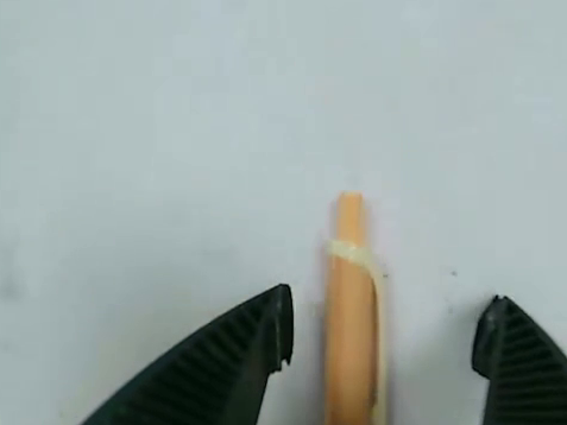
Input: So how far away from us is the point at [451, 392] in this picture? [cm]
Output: 12.9 centimetres
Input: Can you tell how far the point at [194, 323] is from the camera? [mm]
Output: 141 millimetres
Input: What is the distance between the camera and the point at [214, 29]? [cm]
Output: 13.0 centimetres
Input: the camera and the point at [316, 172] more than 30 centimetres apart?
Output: no
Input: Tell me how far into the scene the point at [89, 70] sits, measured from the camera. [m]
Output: 0.138 metres
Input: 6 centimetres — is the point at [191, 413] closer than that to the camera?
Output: no
